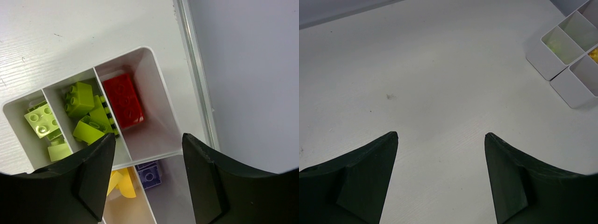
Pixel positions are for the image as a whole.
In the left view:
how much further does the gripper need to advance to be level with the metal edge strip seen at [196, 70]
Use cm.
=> 18.6 cm
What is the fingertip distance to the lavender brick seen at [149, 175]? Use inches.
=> 5.8 in
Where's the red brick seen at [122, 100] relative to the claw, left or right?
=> left
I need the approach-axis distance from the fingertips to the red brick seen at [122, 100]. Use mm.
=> 84 mm
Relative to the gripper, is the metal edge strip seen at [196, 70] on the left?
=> no
